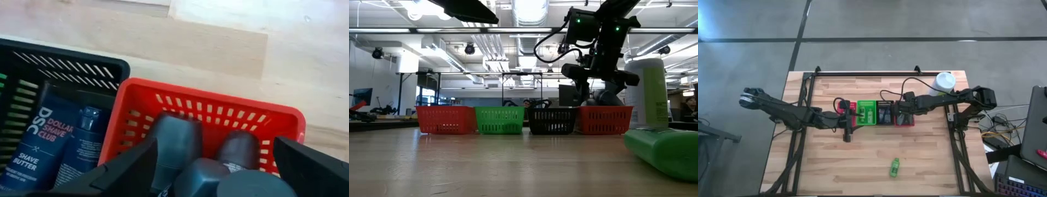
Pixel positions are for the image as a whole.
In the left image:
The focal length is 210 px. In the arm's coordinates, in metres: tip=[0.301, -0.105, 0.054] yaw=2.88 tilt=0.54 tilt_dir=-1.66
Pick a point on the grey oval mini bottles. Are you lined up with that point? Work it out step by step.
Grey oval mini bottles: pixel (180, 142)
Going straight down, the gripper lands at: (221, 148)
Gap right in the image ~ -0.027 m
Gap up in the image ~ 0.003 m
Image right, in the arm's axes = (cos(yaw), sin(yaw)) = (cos(2.88), sin(2.88)) = (-0.966, 0.259)
Image up, in the arm's axes = (-sin(yaw), cos(yaw)) = (-0.259, -0.966)
Move = gap right * image right + gap up * image up = -0.027 * (-0.966, 0.259) + 0.003 * (-0.259, -0.966) = (0.025, -0.010) m
Goal = tip + move = (0.301, -0.105) + (0.025, -0.010) = (0.326, -0.115) m
Length of the move = sqrt(0.025**2 + (-0.010)**2) = 0.027 m
Lined up (within 0.02 m)? 0.027 >= 0.02, so no
